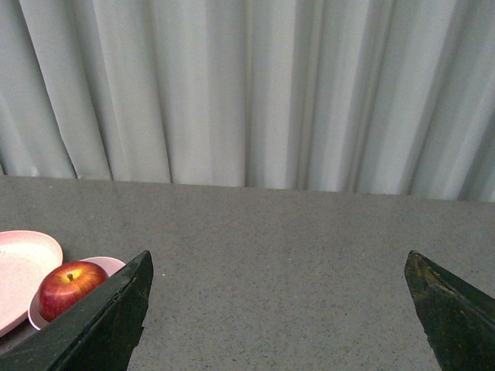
[request] How far vertically does the apple @ 69,286 sit from the gripper's forward line, in the gripper's own frame? Reply in plain English.
[reply] The vertical component of the apple @ 69,286's offset from the gripper axis, in the wrist image, is 206 millimeters down.
[request] The gripper must shift which way to line up with the apple @ 69,286, left or right? Reply in plain English.
[reply] Measured against the claw, the apple @ 69,286 lies left.
[request] Determine the axial distance between the fingertips and the apple @ 69,286. Reply in plain English.
[reply] For the fingertips to be even with the apple @ 69,286, the arm must advance 175 millimeters.
